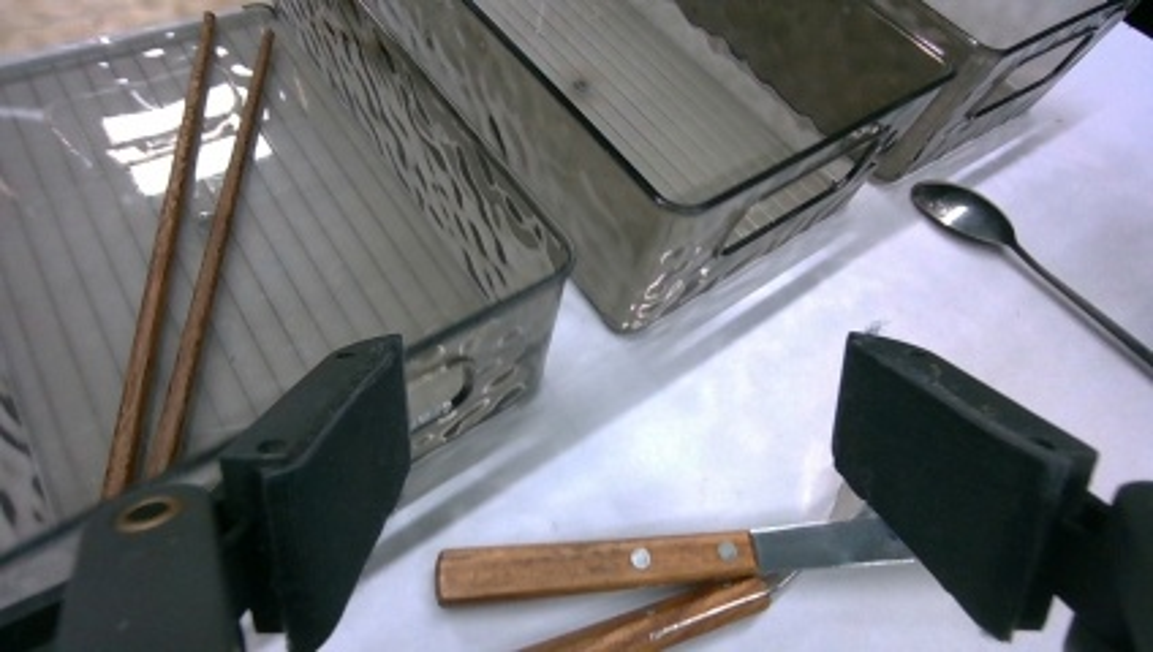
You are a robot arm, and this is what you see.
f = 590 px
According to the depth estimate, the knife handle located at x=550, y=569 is 0.176 m from the camera.
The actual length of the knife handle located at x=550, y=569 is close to 0.097 m.
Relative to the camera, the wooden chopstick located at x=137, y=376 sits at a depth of 0.192 m.
